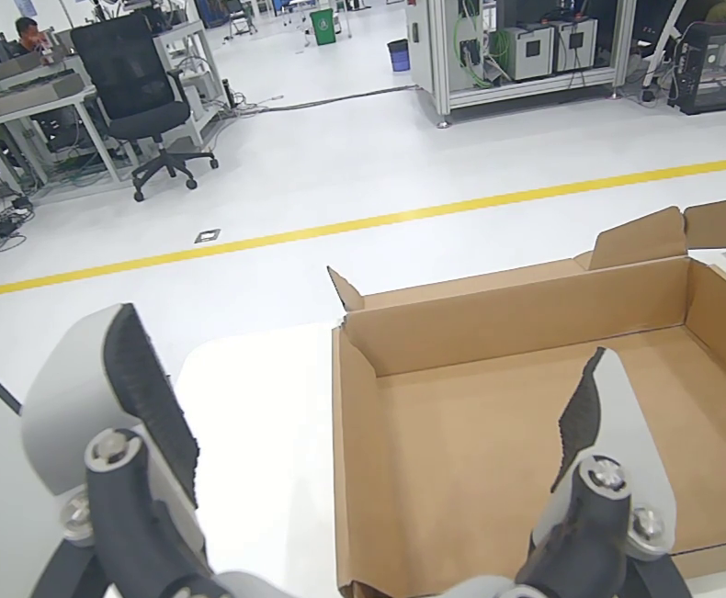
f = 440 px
Measured in 3D, the distance from the spot at pixel x=228, y=356 to the spot at pixel x=559, y=359 is 33 centimetres.
The depth of the spot at pixel x=495, y=116 is 299 centimetres.
When the spot at pixel x=609, y=152 and the spot at pixel x=228, y=356 are compared by distance to the camera, the closer is the spot at pixel x=228, y=356.
The camera depth at the spot at pixel x=132, y=195 is 306 centimetres.
Along the camera's viewing axis, the spot at pixel x=74, y=84 is 304 centimetres out.
